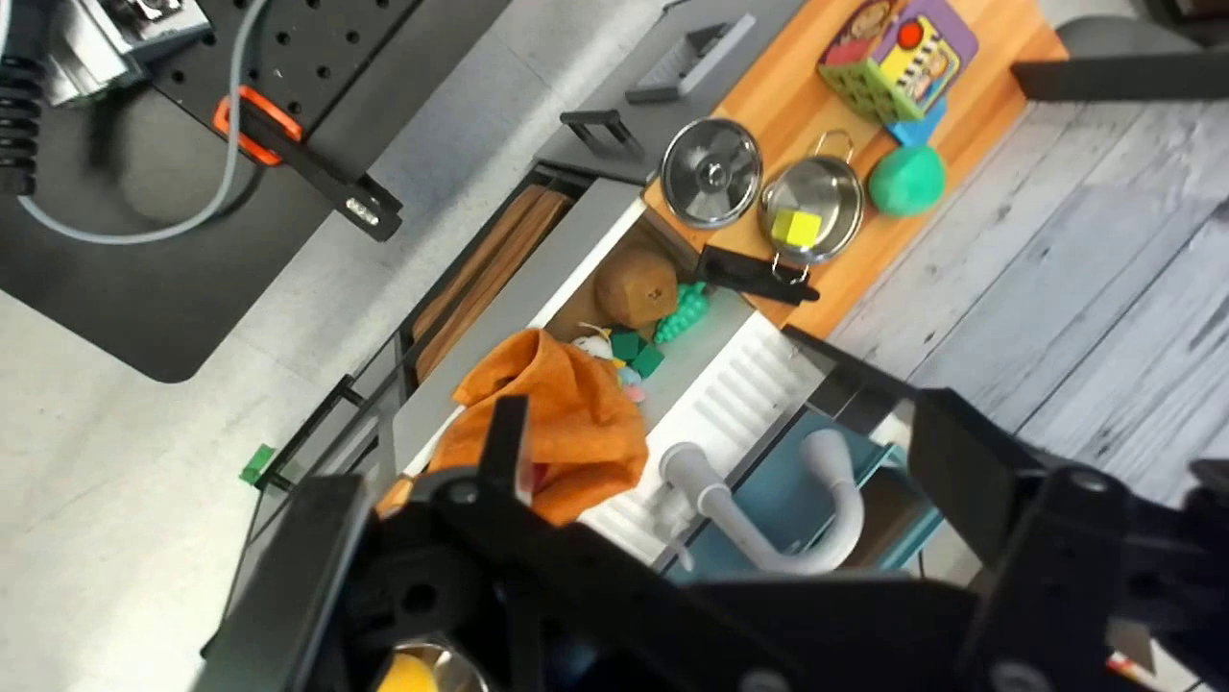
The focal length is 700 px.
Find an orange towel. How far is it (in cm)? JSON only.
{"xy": [587, 443], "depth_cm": 60.4}
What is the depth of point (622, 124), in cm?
72.2
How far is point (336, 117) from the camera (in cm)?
39.1
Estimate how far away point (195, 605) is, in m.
1.200
